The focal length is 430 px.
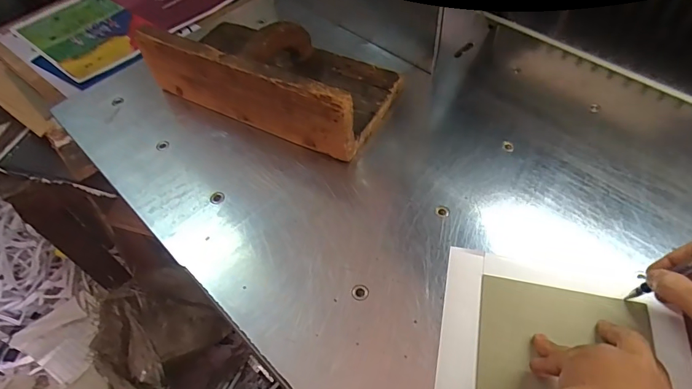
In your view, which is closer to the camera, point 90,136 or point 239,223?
point 239,223

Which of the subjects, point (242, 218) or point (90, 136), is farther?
point (90, 136)

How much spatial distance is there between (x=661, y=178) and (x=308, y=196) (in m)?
0.408

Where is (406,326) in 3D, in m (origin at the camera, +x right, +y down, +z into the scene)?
(0.059, 0.129, 0.415)

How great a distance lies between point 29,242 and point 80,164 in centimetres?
73.5

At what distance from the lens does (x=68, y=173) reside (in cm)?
65.6

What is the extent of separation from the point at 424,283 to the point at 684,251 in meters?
0.226

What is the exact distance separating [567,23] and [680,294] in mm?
559

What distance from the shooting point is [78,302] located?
3.991 feet

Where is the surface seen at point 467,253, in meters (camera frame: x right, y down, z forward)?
(0.130, 0.062, 0.454)

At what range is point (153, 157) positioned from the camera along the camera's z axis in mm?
540

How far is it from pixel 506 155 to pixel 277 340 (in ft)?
1.130

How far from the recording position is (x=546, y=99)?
78.8 centimetres

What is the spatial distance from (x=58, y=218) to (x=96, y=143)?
23.9 cm

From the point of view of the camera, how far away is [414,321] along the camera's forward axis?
418 millimetres

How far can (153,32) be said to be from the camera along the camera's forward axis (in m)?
0.530

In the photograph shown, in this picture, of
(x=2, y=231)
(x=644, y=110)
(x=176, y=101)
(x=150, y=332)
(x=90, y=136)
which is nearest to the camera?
(x=90, y=136)

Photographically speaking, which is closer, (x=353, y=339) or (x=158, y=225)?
(x=353, y=339)

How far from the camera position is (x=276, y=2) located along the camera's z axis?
74.6cm

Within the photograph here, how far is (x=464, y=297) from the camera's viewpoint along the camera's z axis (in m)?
0.426

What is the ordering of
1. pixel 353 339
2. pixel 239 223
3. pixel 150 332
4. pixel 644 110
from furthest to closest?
pixel 150 332
pixel 644 110
pixel 239 223
pixel 353 339

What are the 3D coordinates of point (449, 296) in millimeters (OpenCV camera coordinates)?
(104, 102, 429)

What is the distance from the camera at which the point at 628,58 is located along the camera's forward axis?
0.716 meters
